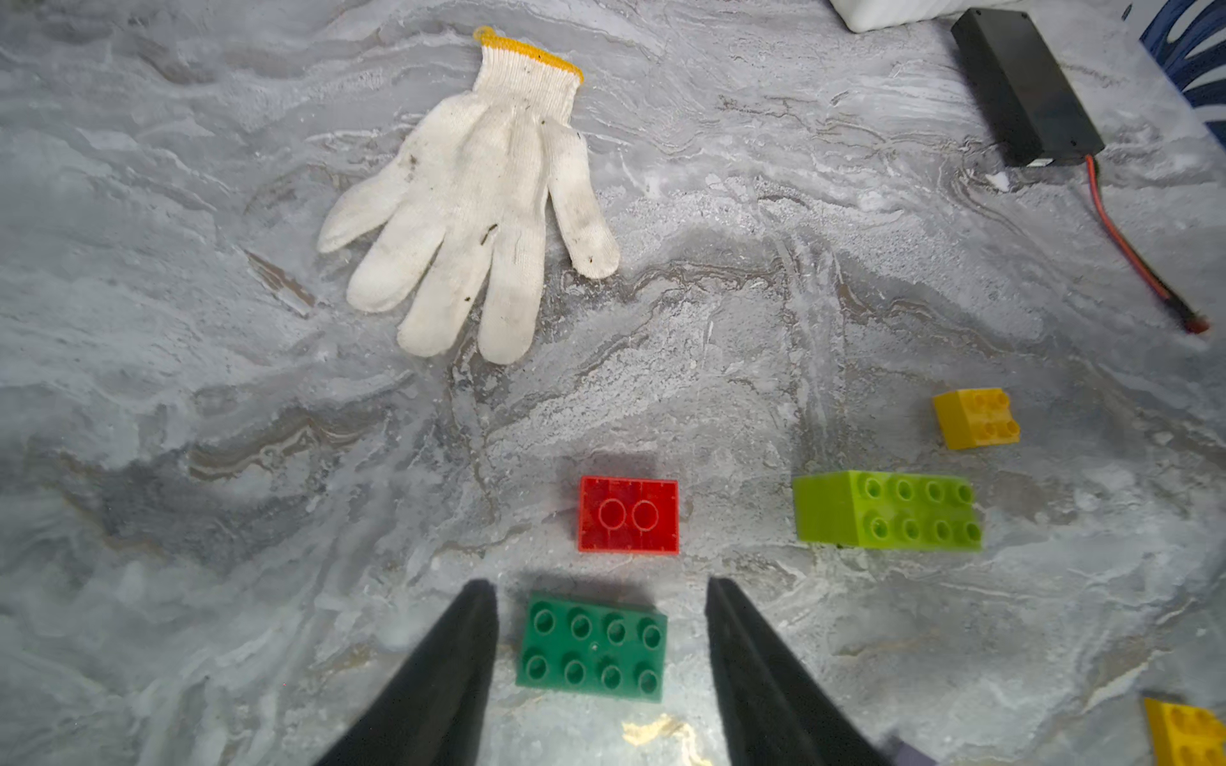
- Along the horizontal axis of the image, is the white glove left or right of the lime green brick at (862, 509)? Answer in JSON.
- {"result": "left"}
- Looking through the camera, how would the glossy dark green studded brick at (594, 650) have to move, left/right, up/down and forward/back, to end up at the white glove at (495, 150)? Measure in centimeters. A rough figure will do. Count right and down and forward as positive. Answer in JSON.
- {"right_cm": -6, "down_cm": -24, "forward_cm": 8}
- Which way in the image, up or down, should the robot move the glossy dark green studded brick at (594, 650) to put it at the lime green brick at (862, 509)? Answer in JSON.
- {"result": "up"}
